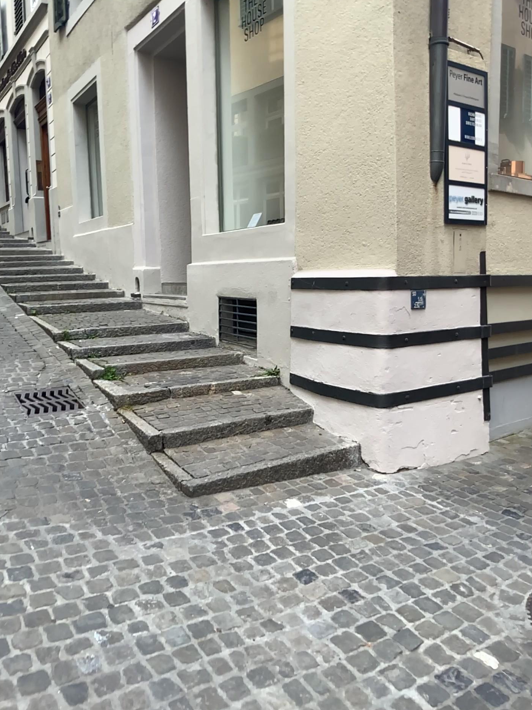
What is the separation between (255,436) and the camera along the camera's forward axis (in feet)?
12.6

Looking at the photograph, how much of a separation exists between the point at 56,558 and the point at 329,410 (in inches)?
80.2

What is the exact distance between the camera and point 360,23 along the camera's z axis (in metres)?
3.66

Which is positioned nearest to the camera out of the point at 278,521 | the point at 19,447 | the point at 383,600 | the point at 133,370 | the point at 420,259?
the point at 383,600

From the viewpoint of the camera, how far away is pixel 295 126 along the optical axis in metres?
4.36

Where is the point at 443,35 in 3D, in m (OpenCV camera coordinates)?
(1.12, -2.02, 3.79)

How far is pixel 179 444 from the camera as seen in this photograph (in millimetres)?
3662

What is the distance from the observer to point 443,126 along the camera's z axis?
3.81 meters

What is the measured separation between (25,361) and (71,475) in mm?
1941

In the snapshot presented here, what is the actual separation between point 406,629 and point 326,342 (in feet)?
6.82

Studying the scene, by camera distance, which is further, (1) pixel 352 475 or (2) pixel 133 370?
(2) pixel 133 370

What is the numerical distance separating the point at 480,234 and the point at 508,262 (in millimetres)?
564

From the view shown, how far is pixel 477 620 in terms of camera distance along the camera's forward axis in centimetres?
231

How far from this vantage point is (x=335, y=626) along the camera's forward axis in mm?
2230

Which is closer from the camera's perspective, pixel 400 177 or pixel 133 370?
pixel 400 177

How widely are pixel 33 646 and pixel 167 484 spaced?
53.6 inches

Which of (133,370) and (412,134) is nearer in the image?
(412,134)

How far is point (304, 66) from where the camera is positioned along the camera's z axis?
4.20m

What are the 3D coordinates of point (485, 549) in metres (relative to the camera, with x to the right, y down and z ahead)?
(1.02, 0.90, 2.82)

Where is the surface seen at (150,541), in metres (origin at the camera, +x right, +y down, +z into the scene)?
(-0.51, 0.82, 2.68)

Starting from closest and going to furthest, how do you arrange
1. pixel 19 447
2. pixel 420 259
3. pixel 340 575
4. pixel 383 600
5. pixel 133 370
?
1. pixel 383 600
2. pixel 340 575
3. pixel 19 447
4. pixel 420 259
5. pixel 133 370

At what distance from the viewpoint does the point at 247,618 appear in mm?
2236

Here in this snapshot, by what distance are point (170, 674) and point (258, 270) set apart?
3.42 meters
